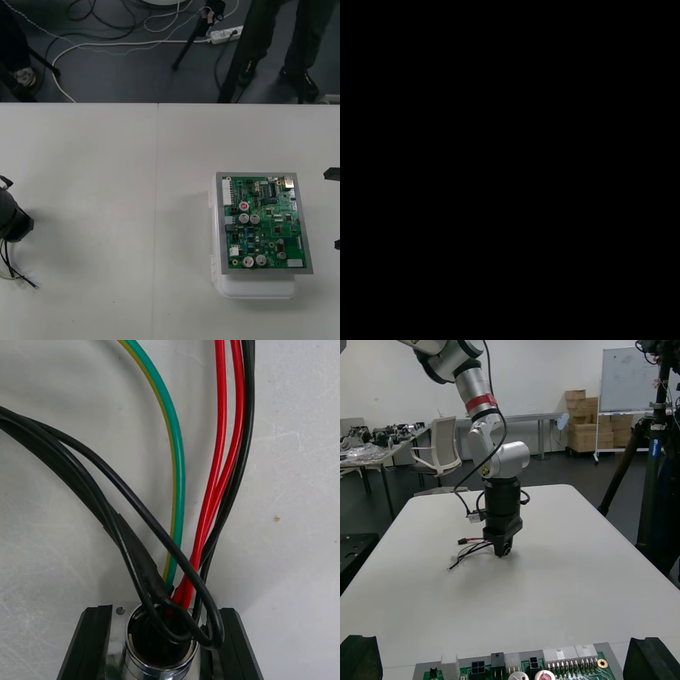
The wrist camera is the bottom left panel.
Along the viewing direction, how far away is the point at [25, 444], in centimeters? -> 8.0 centimeters
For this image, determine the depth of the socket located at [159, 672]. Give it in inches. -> 3.4 inches
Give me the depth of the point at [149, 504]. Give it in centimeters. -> 9.4 centimeters
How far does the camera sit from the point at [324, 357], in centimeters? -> 8.1 centimeters
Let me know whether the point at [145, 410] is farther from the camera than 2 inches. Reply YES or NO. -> YES
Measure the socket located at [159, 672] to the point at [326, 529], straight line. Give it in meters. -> 0.074 meters
